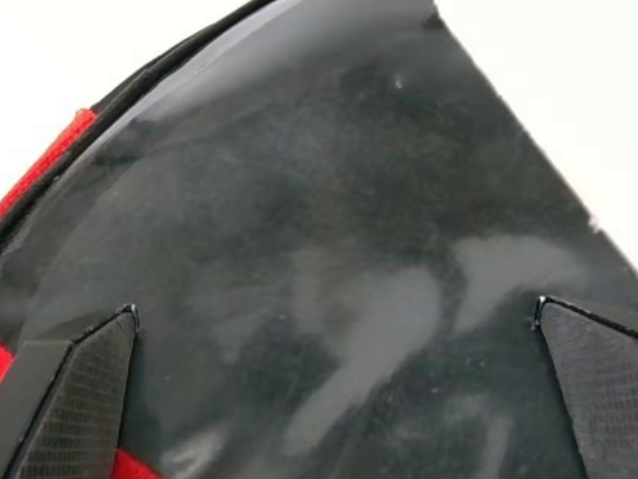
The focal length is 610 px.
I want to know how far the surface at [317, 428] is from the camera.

Around 9.8 cm

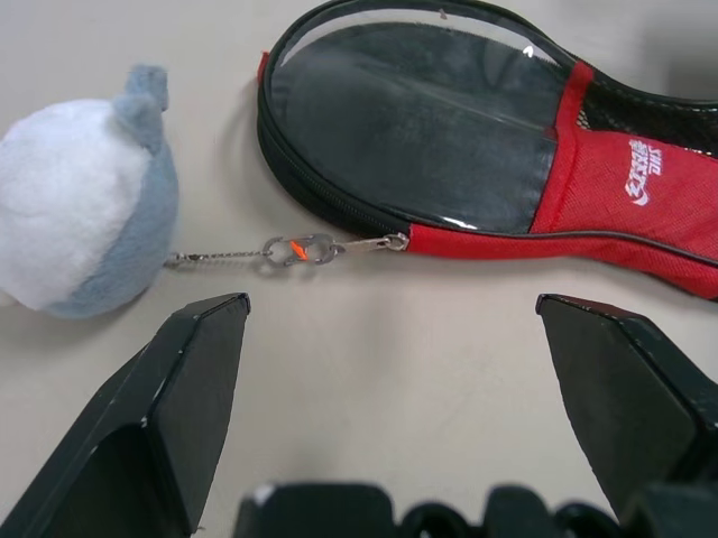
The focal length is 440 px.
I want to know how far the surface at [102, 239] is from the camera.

Around 14.6 cm

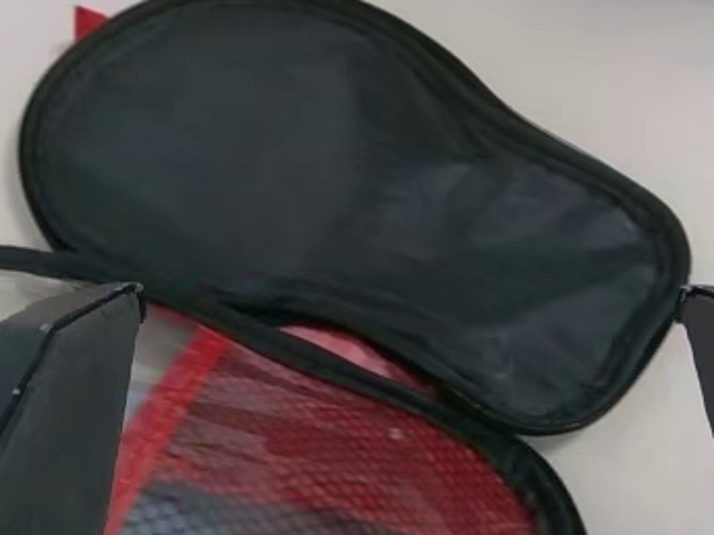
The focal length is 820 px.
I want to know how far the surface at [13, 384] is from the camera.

Around 6.9 cm

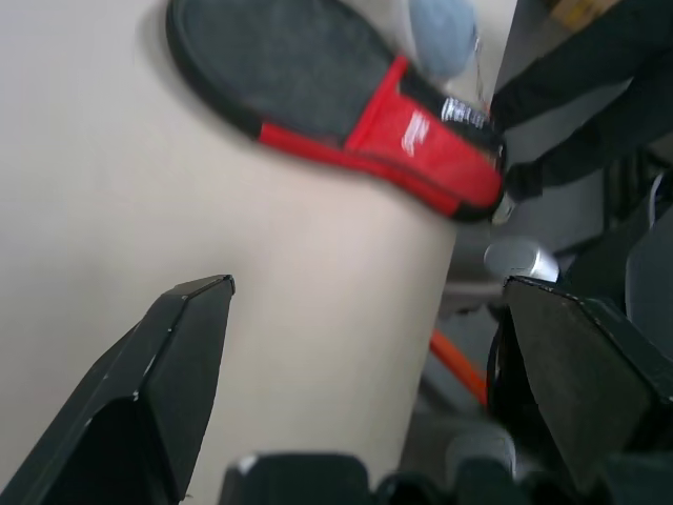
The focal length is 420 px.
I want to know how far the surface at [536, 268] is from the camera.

Around 47.8 cm

